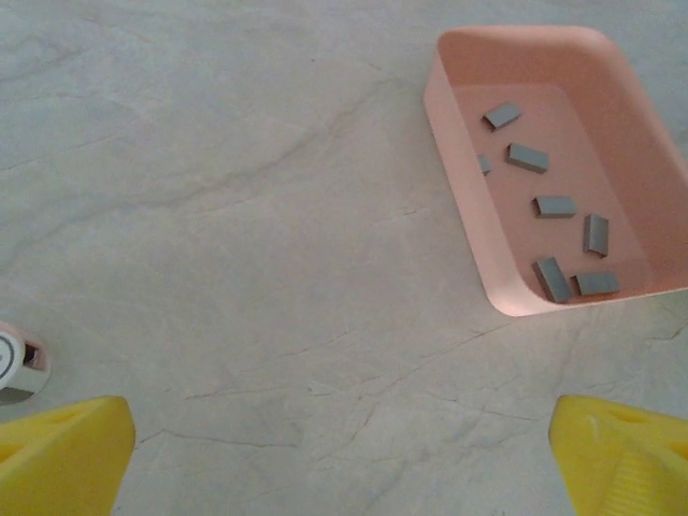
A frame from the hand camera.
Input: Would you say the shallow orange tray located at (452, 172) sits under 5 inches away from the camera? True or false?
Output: False
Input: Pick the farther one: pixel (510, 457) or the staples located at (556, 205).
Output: The staples located at (556, 205)
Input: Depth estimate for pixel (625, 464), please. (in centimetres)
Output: 7.1 centimetres
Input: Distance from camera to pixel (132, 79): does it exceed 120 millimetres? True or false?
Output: True
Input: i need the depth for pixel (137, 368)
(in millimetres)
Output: 197 millimetres
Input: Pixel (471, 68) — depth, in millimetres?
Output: 284 millimetres
